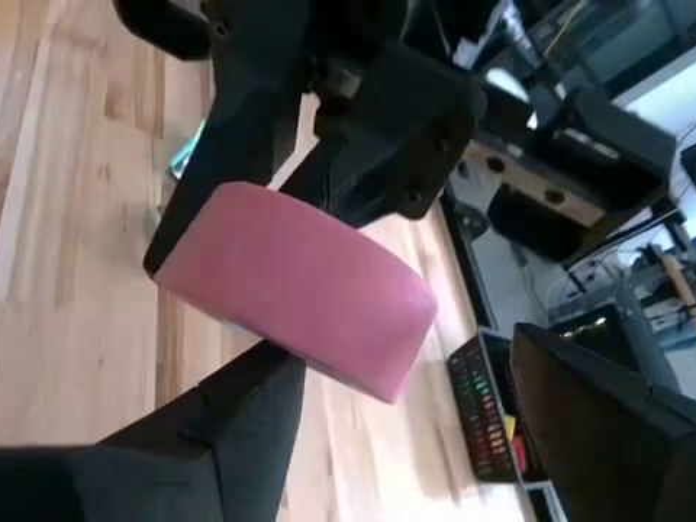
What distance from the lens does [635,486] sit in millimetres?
63

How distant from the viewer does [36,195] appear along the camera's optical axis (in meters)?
0.288

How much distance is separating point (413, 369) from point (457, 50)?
0.366 m

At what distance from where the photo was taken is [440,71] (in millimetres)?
113

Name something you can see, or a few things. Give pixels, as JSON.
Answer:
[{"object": "pink band", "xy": [293, 287]}]

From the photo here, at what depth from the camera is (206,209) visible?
94 millimetres

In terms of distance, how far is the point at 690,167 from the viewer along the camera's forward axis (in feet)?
10.103

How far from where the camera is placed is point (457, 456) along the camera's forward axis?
44.6 cm

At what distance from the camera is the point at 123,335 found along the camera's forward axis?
0.284 metres

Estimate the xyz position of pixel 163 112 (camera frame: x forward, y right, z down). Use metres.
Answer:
(0.390, -0.150, -0.121)

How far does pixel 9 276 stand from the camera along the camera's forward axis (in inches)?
10.11

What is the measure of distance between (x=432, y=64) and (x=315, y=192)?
0.140 ft

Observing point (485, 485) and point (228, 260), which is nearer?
point (228, 260)

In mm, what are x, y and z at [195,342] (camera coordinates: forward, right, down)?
(313, -100, 54)

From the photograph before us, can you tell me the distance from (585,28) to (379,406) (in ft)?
15.012

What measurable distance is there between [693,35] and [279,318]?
5027 mm

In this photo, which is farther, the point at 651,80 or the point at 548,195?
the point at 651,80

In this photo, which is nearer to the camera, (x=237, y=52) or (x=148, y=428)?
(x=148, y=428)
